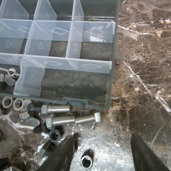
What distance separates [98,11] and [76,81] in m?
0.159

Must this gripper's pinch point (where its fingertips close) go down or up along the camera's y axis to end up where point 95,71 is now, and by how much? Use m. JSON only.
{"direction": "up", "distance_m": 0.076}

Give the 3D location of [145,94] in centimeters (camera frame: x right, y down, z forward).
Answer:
(11.7, 1.6, 16.9)

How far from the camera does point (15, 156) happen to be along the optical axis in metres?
0.217

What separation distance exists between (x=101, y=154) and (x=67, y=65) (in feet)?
0.544

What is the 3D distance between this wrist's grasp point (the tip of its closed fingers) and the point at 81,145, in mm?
110

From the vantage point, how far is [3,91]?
0.239 m

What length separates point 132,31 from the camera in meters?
0.198

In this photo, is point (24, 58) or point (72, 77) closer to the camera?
point (24, 58)

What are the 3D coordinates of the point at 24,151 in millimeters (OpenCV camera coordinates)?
(-117, 122, 215)

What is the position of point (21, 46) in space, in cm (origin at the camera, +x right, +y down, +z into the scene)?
(-14.7, -8.7, 25.7)

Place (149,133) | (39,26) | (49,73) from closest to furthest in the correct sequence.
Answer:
(149,133) < (39,26) < (49,73)

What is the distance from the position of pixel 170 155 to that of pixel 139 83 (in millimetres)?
128

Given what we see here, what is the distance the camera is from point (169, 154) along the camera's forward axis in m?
0.143

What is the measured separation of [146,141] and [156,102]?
0.226ft

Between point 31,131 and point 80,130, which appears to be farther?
point 31,131

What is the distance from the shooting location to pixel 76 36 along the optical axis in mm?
191

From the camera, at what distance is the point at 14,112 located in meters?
0.236

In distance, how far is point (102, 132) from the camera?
0.179 meters

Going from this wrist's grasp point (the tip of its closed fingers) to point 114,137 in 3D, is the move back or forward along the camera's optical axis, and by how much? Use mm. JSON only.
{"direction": "forward", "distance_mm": 79}

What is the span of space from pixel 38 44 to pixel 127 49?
0.179 metres

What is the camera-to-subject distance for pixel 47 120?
7.33 inches

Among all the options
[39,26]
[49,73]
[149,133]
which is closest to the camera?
[149,133]

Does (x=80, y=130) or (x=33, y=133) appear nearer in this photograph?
(x=80, y=130)

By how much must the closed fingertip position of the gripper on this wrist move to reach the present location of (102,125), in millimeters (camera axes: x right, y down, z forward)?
(17, 22, 88)

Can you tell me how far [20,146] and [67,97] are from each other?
0.129 meters

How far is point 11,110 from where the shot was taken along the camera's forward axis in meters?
0.238
